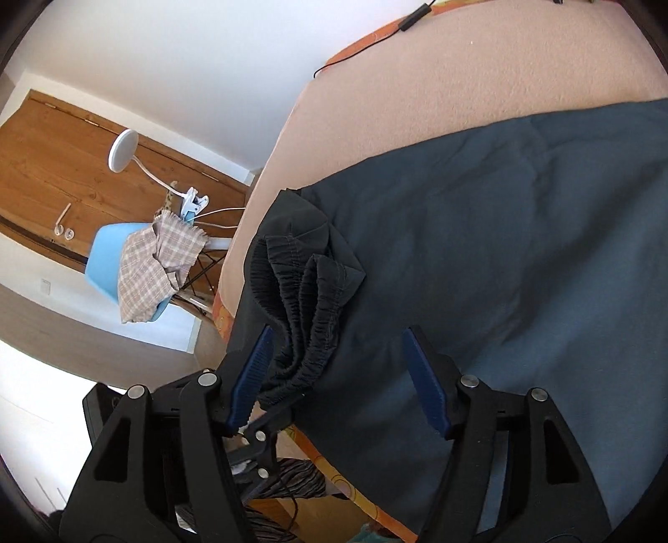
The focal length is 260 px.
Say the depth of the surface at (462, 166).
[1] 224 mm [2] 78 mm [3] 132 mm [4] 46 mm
3
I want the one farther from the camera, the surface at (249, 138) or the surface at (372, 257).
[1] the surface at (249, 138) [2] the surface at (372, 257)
1
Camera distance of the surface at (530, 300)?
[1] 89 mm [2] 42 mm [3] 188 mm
1
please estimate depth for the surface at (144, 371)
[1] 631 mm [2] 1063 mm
2
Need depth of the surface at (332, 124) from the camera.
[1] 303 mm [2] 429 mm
1
